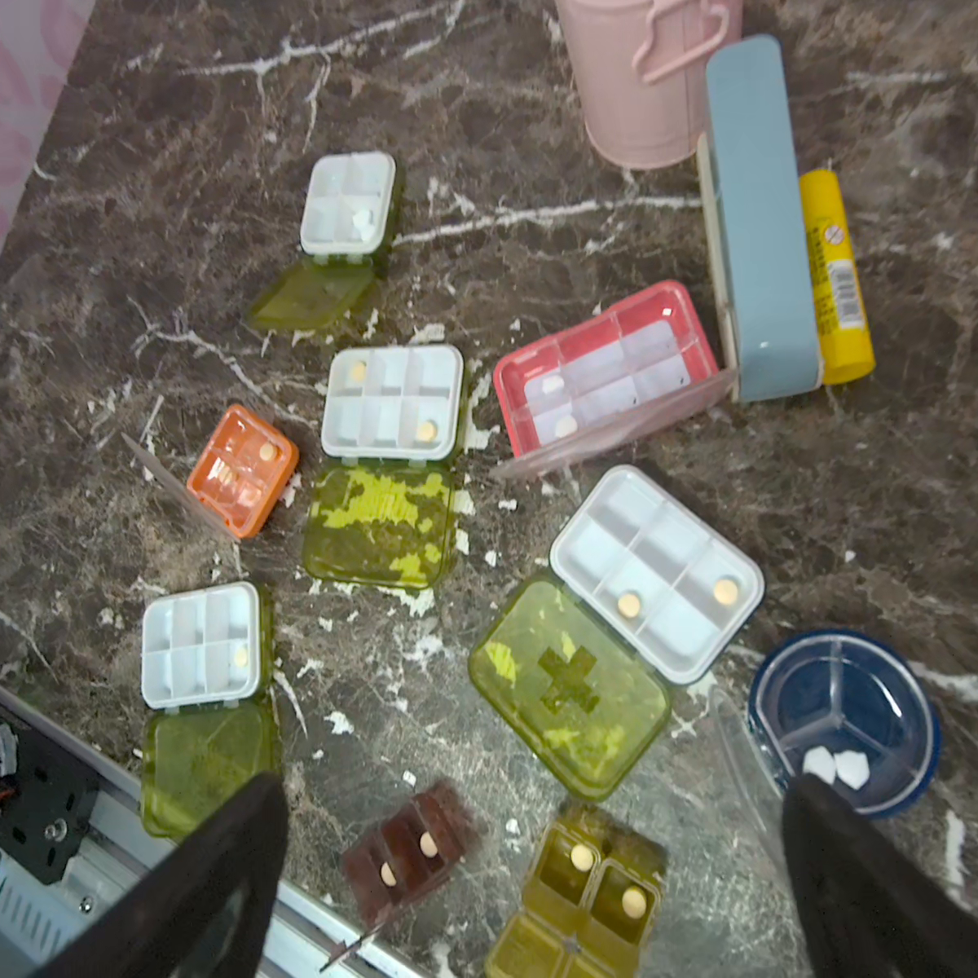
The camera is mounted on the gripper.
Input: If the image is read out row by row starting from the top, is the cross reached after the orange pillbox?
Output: yes
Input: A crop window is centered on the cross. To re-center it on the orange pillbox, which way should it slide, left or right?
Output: left
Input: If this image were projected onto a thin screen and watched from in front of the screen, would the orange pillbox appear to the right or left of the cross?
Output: left
